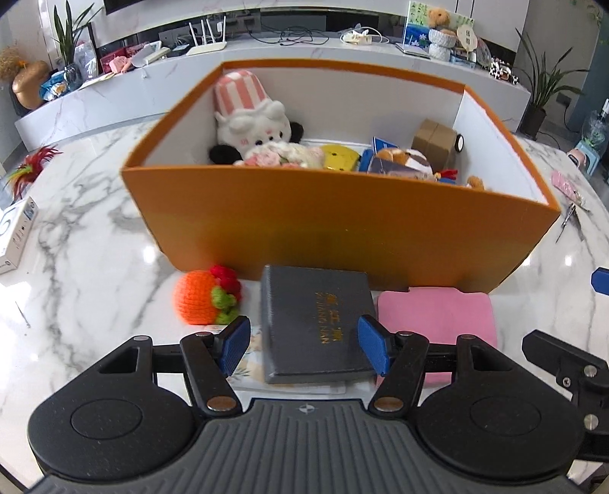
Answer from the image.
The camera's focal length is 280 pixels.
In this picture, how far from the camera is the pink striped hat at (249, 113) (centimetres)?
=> 25.5cm
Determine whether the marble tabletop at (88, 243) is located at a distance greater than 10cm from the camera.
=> Yes
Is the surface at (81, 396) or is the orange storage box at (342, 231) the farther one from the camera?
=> The orange storage box at (342, 231)
